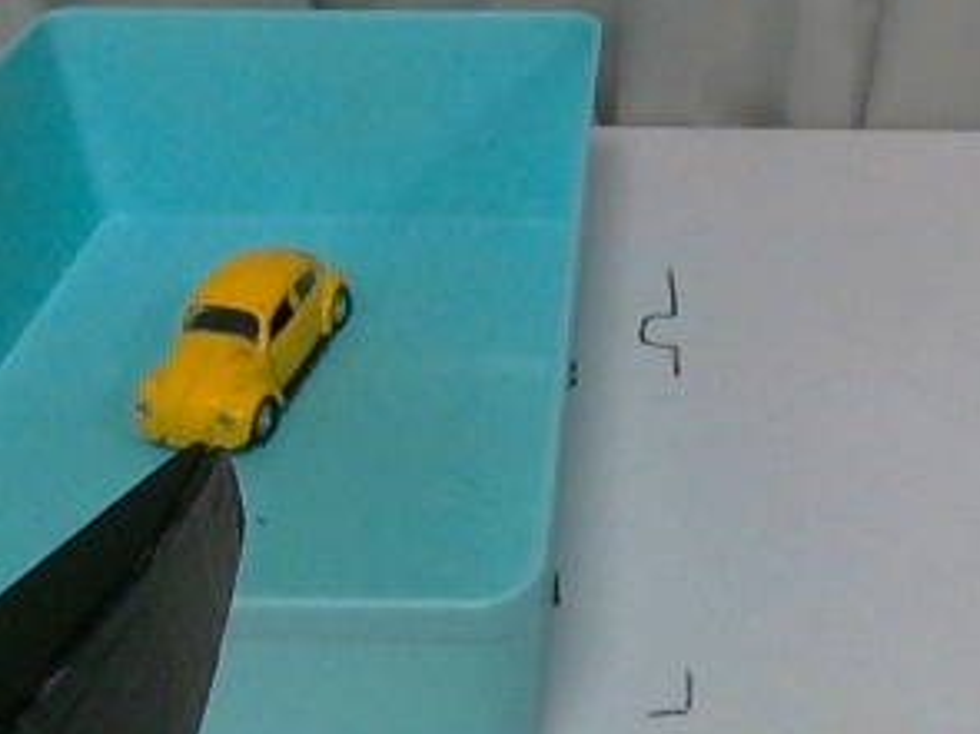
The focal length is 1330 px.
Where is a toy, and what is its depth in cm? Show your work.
Location: (270, 307)
Opposite edges: (184, 315), (290, 384)
Apparent size = √((290 - 184)² + (384 - 315)²) = 126 px
Real size ≈ 4.4 cm
Depth = focal length × real size / apparent size = 1330 × 4.4 / 126 = 46.4 cm
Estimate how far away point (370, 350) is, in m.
0.518
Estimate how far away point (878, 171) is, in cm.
66.8
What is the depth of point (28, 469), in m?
0.458
